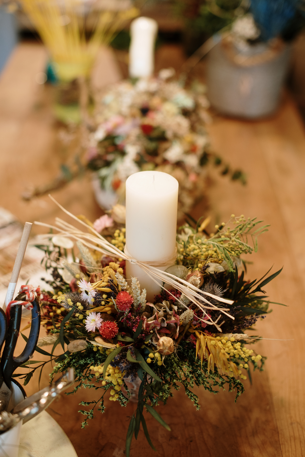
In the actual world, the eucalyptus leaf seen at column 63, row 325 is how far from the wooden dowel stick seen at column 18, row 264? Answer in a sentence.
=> The eucalyptus leaf seen at column 63, row 325 and the wooden dowel stick seen at column 18, row 264 are 3.4 inches apart.
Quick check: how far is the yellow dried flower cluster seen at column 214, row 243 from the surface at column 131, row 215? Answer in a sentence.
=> The distance separating the yellow dried flower cluster seen at column 214, row 243 and the surface at column 131, row 215 is roughly 4.1 inches.
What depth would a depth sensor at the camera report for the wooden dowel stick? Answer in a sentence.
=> The wooden dowel stick is at a depth of 23.2 inches.
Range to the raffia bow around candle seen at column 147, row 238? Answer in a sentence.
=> Looking through the camera, the raffia bow around candle seen at column 147, row 238 is about 24.1 inches away.
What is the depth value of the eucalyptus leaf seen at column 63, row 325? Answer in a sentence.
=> The z-distance from the camera to the eucalyptus leaf seen at column 63, row 325 is 23.5 inches.
